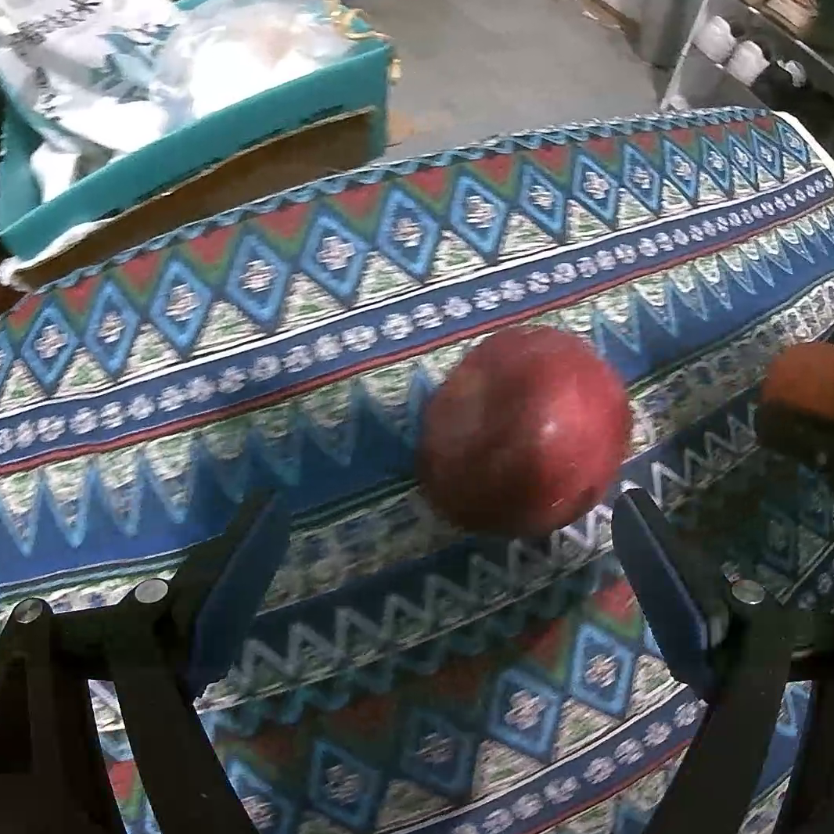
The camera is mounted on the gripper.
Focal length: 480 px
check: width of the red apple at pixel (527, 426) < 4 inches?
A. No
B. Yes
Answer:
B.
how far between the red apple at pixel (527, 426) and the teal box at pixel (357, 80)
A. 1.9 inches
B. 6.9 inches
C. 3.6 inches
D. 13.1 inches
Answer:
D.
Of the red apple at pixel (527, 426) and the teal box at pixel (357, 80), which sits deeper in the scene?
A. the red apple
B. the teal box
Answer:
B.
